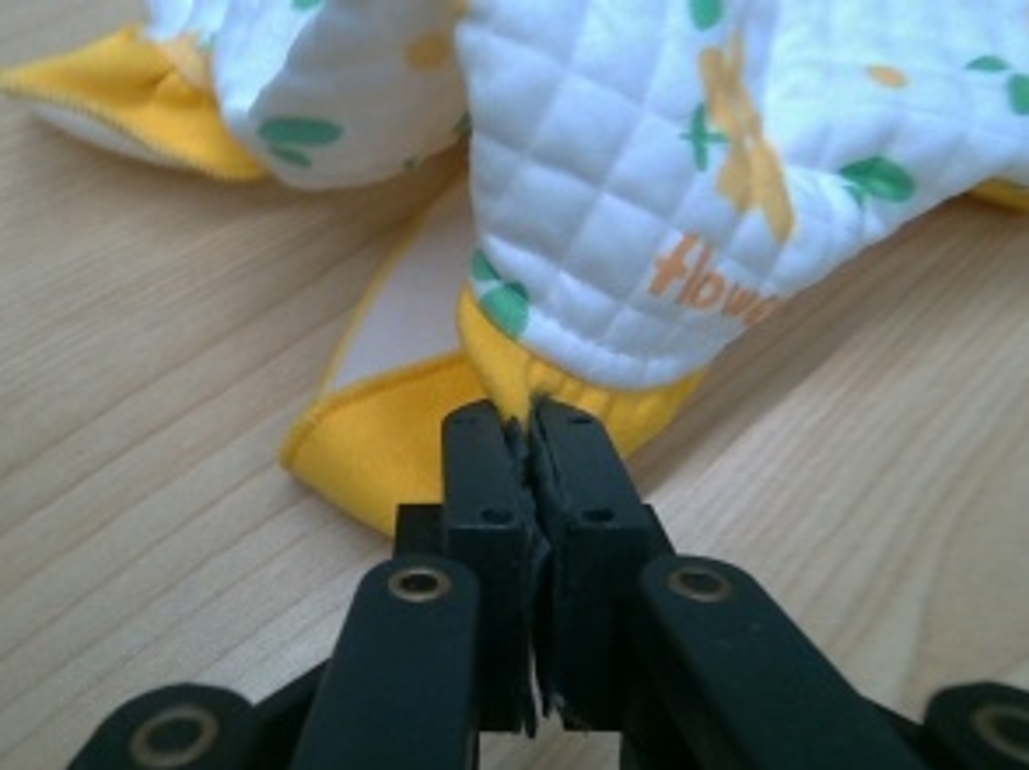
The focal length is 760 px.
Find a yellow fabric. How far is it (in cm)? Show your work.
Position in the image: (120, 82)
Opposite edges: (123, 136), (158, 48)
Span in pixels = sqrt((158 - 123)**2 + (136 - 48)**2) = 95 px
Physical span ~ 2.1 cm
Depth = focal length * physical span / span in pixels = 760 * 2.1 / 95 = 16.8 cm
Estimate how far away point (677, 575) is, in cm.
7.2
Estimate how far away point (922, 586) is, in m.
0.13
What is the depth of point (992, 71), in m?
0.12
